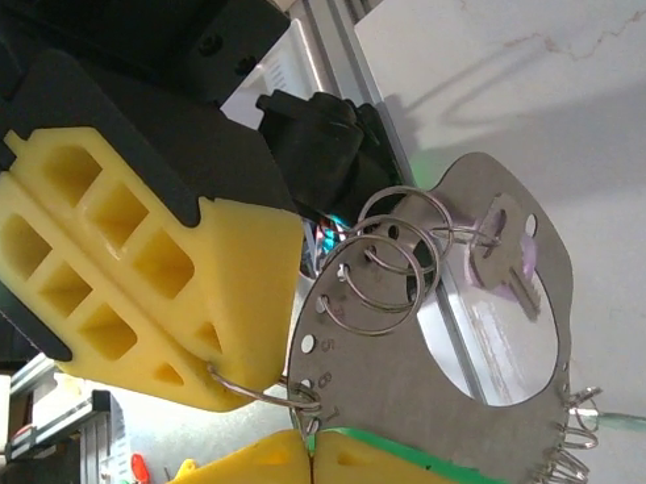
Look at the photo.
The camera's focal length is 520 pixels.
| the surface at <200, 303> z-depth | 9.2 cm |
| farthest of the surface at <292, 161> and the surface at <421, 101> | The surface at <421, 101> |
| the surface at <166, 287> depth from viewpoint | 9.5 cm |
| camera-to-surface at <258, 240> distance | 9.9 cm |
